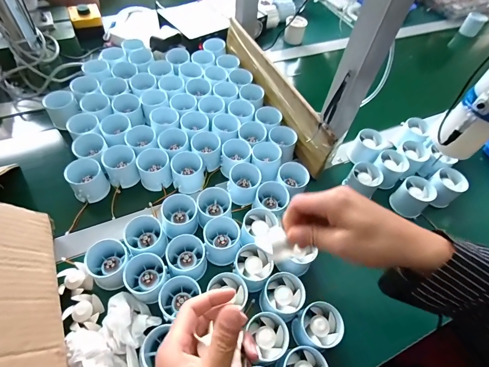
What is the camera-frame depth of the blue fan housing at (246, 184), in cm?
49.1
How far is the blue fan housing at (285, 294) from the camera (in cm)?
39.0
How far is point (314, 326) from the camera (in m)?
0.354
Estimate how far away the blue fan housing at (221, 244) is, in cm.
42.6
